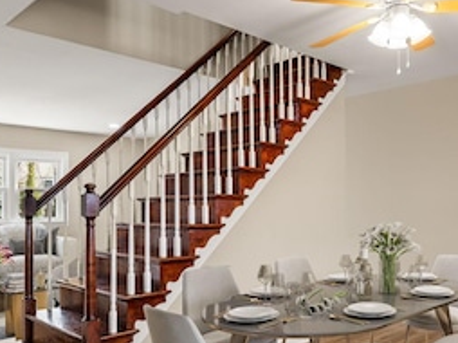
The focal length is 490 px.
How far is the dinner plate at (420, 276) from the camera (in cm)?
307.0
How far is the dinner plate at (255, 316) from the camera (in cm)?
214.1
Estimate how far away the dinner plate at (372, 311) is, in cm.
218.8
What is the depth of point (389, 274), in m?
2.711
